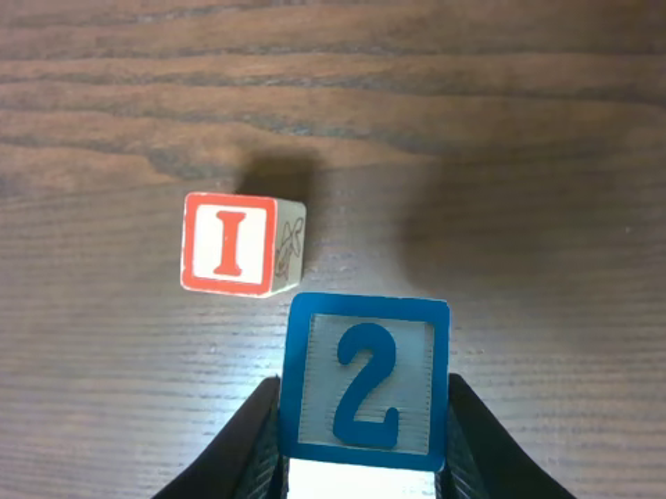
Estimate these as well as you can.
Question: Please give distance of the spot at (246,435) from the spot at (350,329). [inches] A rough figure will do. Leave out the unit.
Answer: 1

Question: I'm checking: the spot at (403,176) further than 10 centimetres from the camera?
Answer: Yes

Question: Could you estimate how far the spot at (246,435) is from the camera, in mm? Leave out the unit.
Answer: 72

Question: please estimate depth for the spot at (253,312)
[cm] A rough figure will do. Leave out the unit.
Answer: 17

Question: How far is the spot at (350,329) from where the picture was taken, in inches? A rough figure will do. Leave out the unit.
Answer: 3

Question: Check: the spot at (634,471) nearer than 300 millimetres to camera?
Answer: Yes

